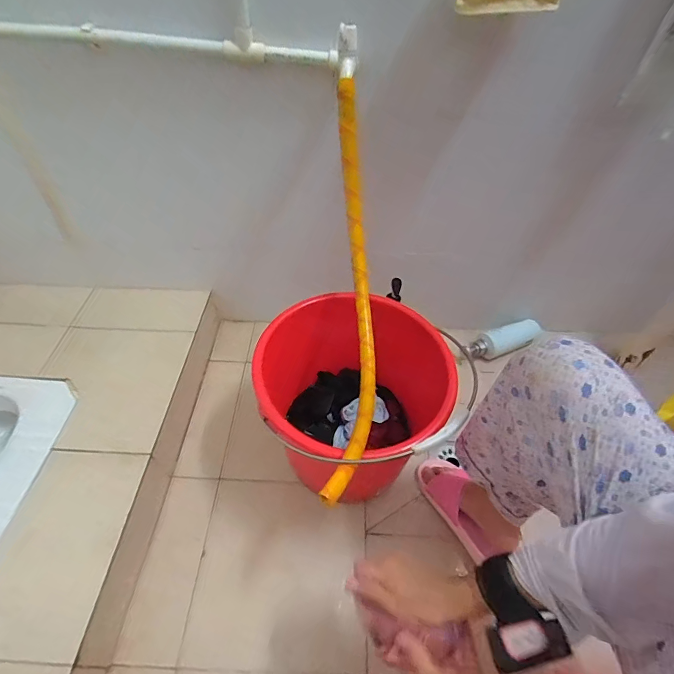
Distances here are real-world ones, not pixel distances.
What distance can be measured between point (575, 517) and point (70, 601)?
0.701m

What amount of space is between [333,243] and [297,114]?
12.32 inches

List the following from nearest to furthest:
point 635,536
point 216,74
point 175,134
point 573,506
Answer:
point 635,536 < point 573,506 < point 216,74 < point 175,134

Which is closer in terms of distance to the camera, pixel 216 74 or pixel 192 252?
pixel 216 74

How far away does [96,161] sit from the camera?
780 millimetres

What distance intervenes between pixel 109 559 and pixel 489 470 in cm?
62.1

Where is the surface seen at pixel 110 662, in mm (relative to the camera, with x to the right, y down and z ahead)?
(-342, 490, 596)

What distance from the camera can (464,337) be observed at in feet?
3.482

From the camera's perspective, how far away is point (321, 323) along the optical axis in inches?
35.75

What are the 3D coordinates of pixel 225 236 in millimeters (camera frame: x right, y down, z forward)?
(-265, -239, 941)

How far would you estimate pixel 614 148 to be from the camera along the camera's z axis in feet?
2.570

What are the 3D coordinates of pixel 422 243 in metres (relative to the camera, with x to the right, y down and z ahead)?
(0.273, -0.298, 1.257)

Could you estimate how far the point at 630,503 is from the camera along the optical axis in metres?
0.371

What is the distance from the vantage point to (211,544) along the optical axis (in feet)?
2.400

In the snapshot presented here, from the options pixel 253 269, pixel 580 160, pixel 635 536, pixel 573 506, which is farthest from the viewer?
pixel 253 269

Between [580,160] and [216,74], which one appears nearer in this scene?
[216,74]

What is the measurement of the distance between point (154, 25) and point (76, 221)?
44.0 centimetres

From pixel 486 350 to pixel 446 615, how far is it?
0.694 m

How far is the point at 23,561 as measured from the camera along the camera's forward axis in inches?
24.56

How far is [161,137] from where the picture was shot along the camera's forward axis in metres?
0.750

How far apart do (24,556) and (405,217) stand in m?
1.145

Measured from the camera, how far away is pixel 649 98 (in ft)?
2.184
